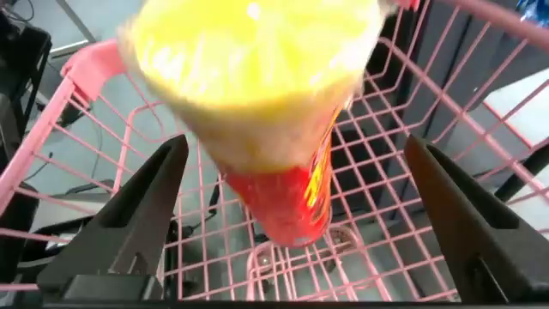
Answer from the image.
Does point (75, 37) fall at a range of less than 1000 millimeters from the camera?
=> no
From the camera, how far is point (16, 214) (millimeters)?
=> Roughly 468 millimeters.
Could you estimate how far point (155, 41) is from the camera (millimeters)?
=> It's about 78 millimeters away.
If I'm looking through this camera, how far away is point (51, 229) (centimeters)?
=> About 77.5 centimeters from the camera.
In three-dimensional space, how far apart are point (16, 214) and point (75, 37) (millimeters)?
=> It's about 1829 millimeters.
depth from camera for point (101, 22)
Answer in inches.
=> Roughly 74.2 inches.
